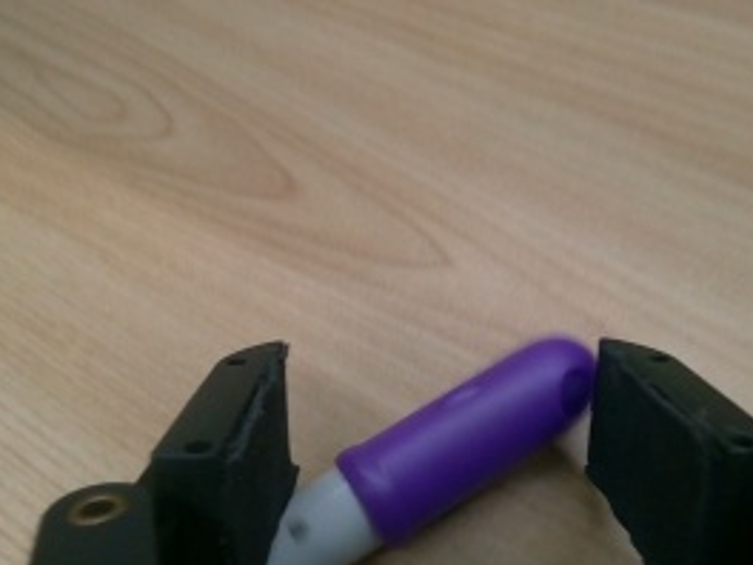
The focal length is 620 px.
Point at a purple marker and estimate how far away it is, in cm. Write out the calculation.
Pixel: (406, 477)
Edges: (394, 426), (444, 512)
Size in pixels = √((444 − 394)² + (512 − 426)²) = 99 px
True size ≈ 1.6 cm
Depth = focal length × true size ÷ size in pixels = 620 × 1.6 ÷ 99 = 10.0 cm
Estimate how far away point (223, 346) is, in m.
0.12
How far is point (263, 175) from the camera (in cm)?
14.3
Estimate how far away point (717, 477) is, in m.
0.06
